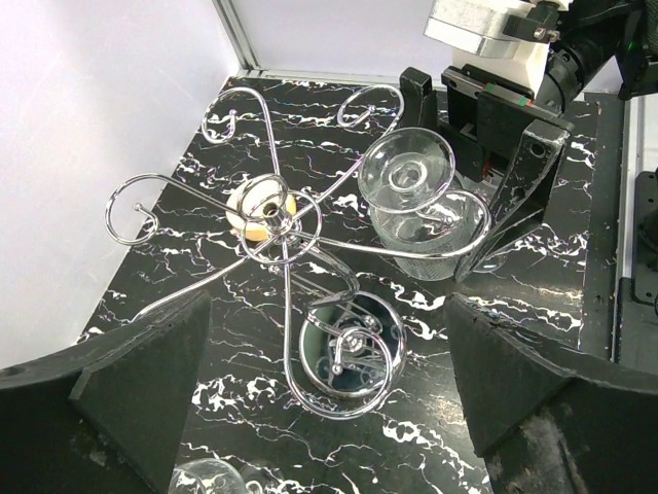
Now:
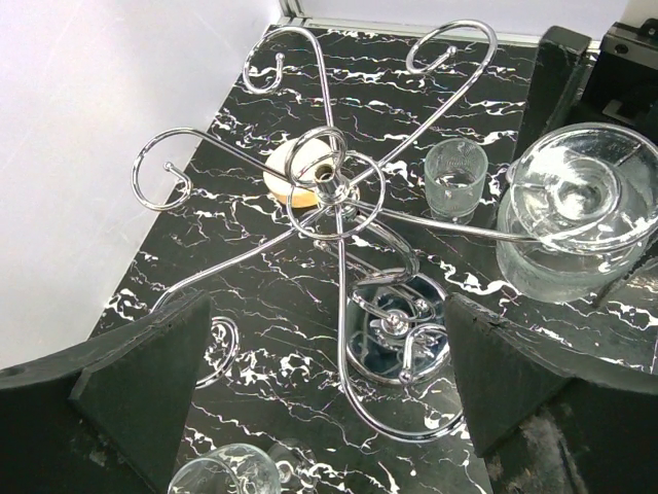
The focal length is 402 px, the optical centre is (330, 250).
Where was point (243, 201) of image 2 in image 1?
[207, 237]
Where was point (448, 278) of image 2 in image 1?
[398, 297]
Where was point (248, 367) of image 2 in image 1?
[216, 394]
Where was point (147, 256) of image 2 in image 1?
[115, 294]
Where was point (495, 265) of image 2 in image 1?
[438, 282]
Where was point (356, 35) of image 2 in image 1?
[307, 85]
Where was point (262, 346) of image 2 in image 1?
[229, 372]
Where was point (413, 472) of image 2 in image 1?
[375, 480]
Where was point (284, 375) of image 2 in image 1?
[251, 398]
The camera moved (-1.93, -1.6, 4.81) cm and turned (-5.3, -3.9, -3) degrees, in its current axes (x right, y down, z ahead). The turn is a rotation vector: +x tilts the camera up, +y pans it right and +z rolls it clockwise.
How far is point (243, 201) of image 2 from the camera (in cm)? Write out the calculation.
Same point in image 1: (207, 237)
Lens distortion: small
Corrected for the turn = (207, 237) rotated by (5.3, 3.9, 3) degrees = (237, 194)
Disparity in y = 194 − 201 = -7 px, too small to triangulate
Depth by eye ≈ 64.0 cm
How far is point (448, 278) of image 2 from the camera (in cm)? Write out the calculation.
Same point in image 1: (398, 297)
Lens distortion: small
Corrected for the turn = (398, 297) rotated by (5.3, 3.9, 3) degrees = (424, 264)
Disparity in x = 424 − 448 = -24 px
Pixels from centre = 424 − 330 = 94 px
Depth = (focal length × move right − pixels from centre × move ahead) / disparity = (402 × (-1.93) − 94 × 4.81) / (-24) = (-775.86 − 452.14) / (-24) = -1228 / (-24) = 51.2 cm
